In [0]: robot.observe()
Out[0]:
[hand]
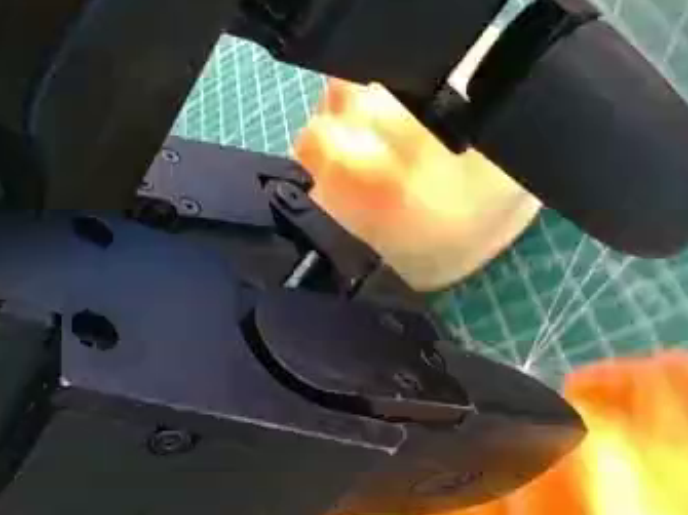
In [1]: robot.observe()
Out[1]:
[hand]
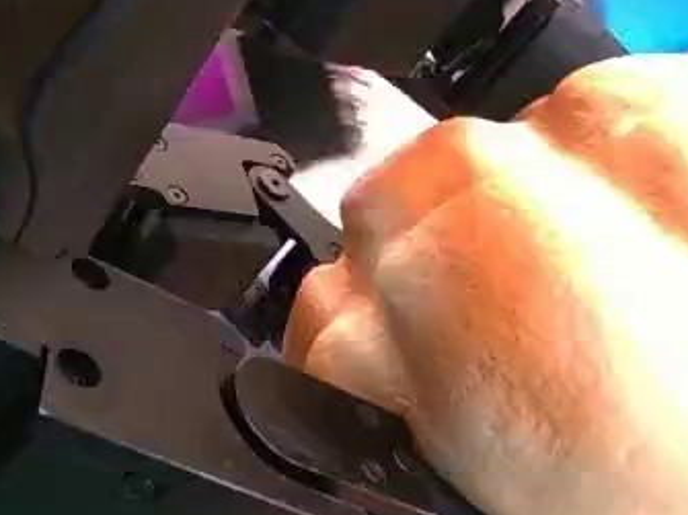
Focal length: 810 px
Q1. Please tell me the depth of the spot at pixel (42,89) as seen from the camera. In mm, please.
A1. I'd estimate 64 mm.

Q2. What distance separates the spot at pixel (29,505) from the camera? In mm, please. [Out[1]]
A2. Looks like 63 mm.

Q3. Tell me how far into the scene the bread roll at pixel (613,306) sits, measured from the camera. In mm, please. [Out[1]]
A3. Somewhere near 88 mm.

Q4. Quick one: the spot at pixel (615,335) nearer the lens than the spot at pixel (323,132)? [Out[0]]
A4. yes

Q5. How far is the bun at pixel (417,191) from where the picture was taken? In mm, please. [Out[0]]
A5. Approximately 208 mm.

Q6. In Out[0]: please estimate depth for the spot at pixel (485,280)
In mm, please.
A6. Approximately 221 mm.

